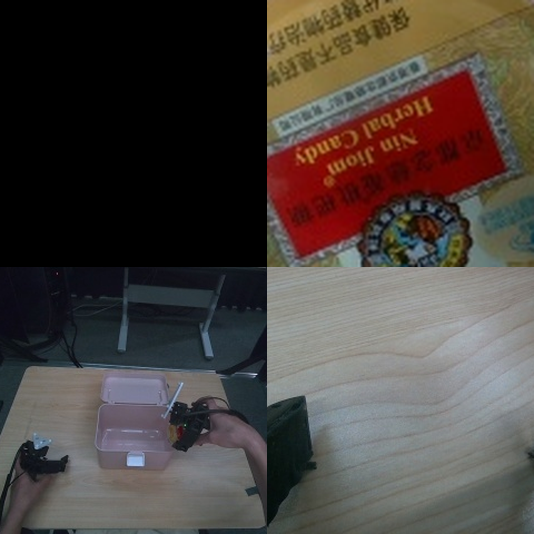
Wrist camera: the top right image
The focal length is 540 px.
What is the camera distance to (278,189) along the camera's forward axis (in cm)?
8.0

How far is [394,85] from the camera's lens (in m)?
0.080

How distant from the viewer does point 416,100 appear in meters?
0.081

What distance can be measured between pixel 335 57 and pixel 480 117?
2.4 cm

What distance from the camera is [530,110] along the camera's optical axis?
85 millimetres

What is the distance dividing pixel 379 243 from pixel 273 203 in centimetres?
1.8

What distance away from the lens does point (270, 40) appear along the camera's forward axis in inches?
2.98

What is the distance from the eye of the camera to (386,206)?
3.28 inches

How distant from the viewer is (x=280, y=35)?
0.076 meters

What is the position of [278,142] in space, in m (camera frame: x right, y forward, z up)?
(-0.018, 0.079, -0.001)

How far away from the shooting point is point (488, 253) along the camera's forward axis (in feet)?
0.291

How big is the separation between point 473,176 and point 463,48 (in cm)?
2.0

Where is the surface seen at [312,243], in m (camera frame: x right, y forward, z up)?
(-0.014, 0.083, -0.017)

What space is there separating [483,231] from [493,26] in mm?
32

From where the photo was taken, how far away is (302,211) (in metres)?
0.082

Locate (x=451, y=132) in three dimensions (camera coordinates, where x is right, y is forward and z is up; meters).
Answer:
(0.007, 0.083, 0.000)
